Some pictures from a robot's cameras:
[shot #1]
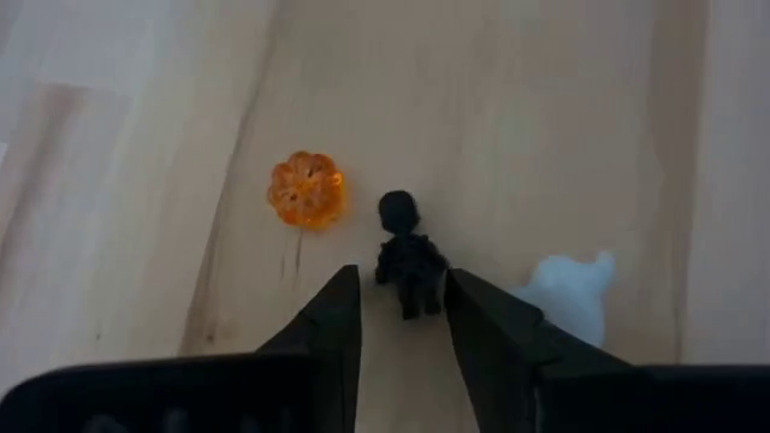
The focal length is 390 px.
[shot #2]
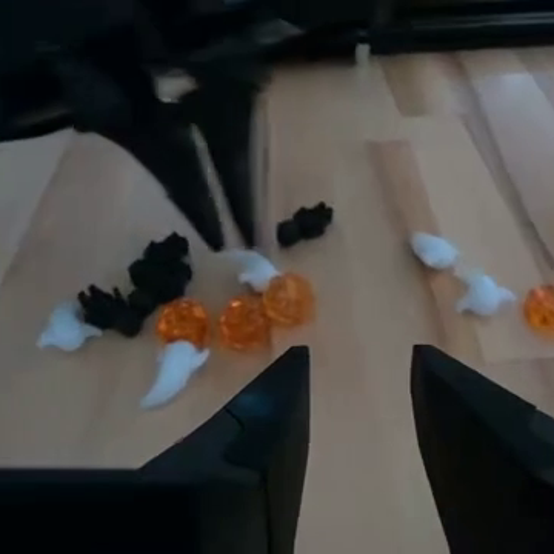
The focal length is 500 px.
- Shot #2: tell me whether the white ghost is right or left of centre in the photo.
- Left
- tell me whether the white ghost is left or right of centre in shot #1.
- Right
